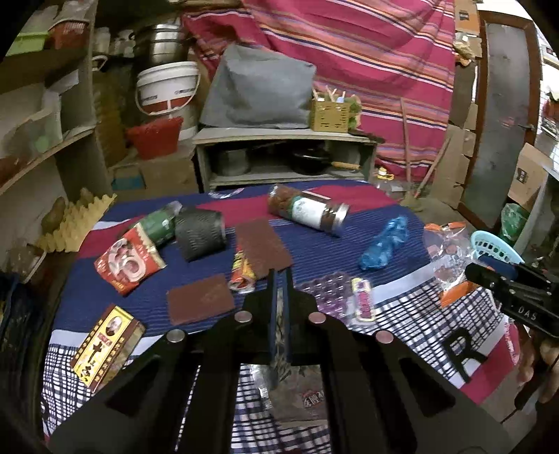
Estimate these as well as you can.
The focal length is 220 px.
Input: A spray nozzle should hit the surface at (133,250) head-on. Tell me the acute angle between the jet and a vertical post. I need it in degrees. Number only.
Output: 52
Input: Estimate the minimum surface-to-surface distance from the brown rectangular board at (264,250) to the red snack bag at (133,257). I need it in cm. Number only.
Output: 12
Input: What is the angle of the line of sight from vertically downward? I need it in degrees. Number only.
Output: 53
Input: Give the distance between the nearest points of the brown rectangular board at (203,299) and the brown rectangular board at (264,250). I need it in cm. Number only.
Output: 4
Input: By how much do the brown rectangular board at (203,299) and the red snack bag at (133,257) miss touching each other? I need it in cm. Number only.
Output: 6
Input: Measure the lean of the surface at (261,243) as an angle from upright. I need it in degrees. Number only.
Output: 83
